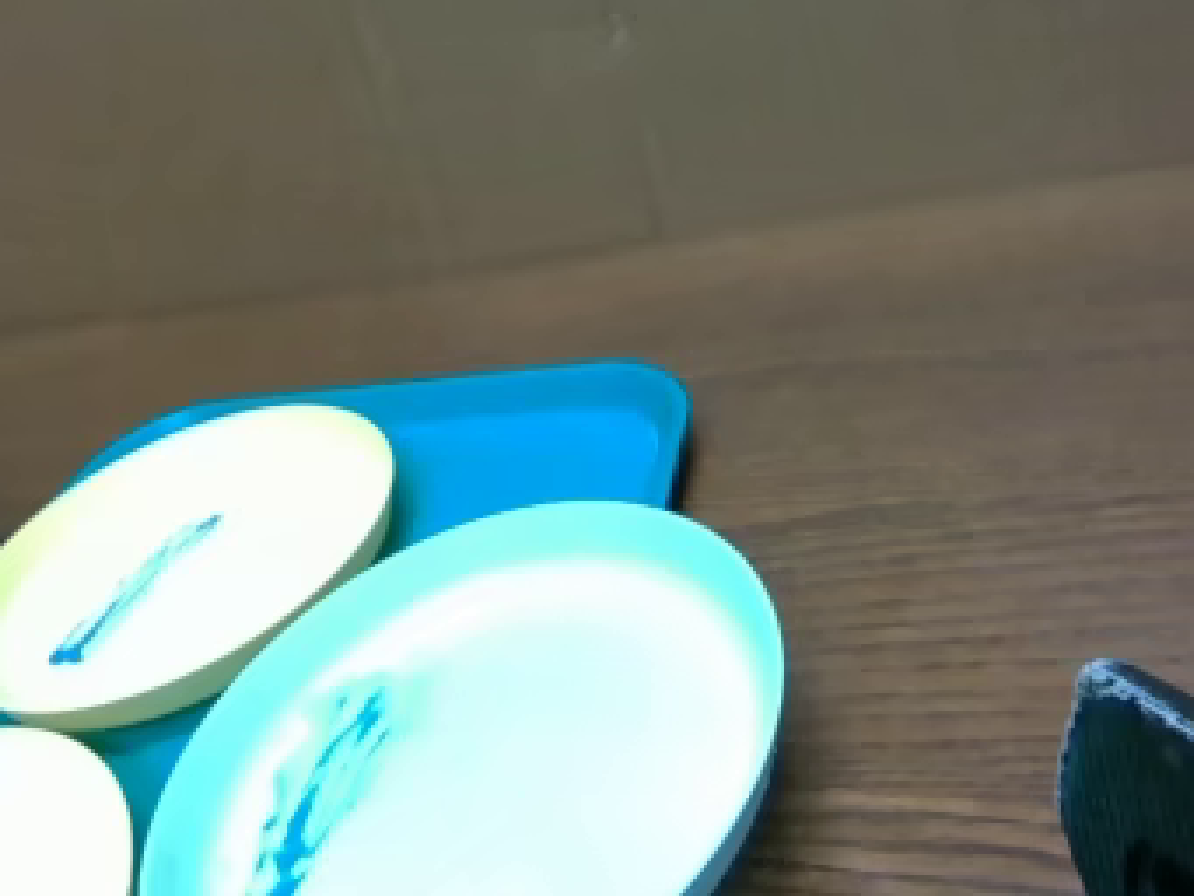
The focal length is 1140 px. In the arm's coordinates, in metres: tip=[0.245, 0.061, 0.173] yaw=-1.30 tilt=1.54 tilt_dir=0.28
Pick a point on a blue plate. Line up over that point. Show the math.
Blue plate: at (453, 726)
Where the gripper would land: below the image
Error right in the image: about -0.073 m
Error up in the image: about 0.180 m
Image right, in the arm's axes = (cos(yaw), sin(yaw)) = (cos(-1.30), sin(-1.30)) = (0.267, -0.964)
Image up, in the arm's axes = (-sin(yaw), cos(yaw)) = (0.964, 0.267)
Move = error right * image right + error up * image up = -0.073 * (0.267, -0.964) + 0.180 * (0.964, 0.267) = (0.154, 0.118) m
Goal = tip + move = (0.245, 0.061) + (0.154, 0.118) = (0.399, 0.179) m
Distance to move = sqrt(0.154^2 + 0.118^2) = 0.194 m
Lined up before moving (within 0.02 m)? 0.194 >= 0.02, so no
